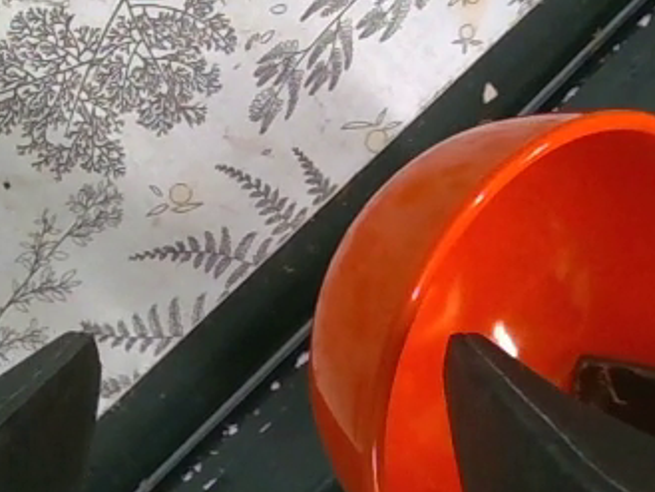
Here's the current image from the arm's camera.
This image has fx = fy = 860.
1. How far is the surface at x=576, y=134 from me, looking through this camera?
16.1 cm
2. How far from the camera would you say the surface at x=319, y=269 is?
31.6 cm
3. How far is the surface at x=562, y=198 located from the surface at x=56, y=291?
16.9 cm
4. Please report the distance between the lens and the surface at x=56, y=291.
28.6 cm
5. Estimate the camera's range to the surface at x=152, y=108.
28.5 cm
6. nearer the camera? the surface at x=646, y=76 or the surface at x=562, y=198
The surface at x=562, y=198
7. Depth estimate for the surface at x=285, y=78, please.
29.7 cm
